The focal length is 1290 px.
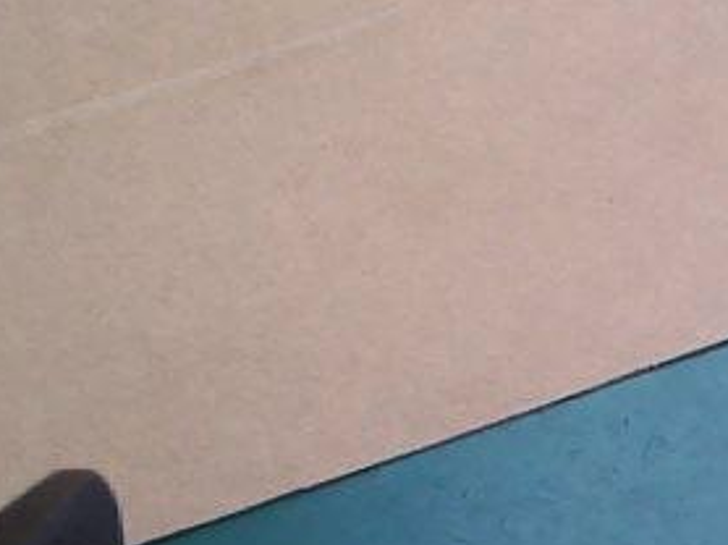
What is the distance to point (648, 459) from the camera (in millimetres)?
255

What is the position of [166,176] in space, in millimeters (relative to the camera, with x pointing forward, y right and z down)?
(290, -43, -21)

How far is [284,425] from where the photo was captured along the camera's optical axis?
10.50 inches

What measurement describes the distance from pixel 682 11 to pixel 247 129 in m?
0.10

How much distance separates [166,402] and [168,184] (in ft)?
0.16

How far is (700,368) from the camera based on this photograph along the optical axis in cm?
25.9

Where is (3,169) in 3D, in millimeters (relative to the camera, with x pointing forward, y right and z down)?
(296, -79, -23)

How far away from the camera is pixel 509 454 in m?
0.26

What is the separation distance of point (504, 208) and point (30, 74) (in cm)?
11.4

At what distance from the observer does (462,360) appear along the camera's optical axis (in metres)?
0.27

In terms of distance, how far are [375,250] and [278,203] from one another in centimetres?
2.4

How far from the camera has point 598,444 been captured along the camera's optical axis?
0.844 ft

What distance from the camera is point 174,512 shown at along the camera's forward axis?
264 millimetres

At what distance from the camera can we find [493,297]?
0.27 m

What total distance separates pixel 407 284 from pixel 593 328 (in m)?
0.04

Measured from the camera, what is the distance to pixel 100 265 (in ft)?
0.93

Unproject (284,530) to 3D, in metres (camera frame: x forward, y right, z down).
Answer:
(0.261, -0.016, 0.051)

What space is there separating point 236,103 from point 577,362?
9.7cm
